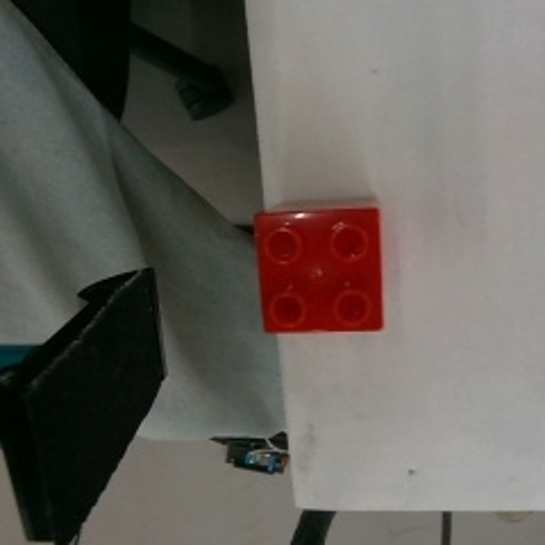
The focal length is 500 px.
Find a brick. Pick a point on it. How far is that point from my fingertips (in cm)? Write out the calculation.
Where the fingertips would meet: pixel (358, 300), depth ≈ 11.2 cm
Brick: pixel (319, 266), depth ≈ 12.5 cm
Forward = object depth − fingertip depth = 12.5 − 11.2 = 1.3 cm
Right of the fingertips ≈ -0.9 cm
Down from the fingertips ≈ -0.8 cm
Distance = √(forward² + right² + down²) = √(1.3² + (-0.9)² + (-0.8)²) = 1.8 cm
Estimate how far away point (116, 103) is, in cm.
31.2
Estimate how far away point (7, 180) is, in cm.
24.8
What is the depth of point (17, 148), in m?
0.25
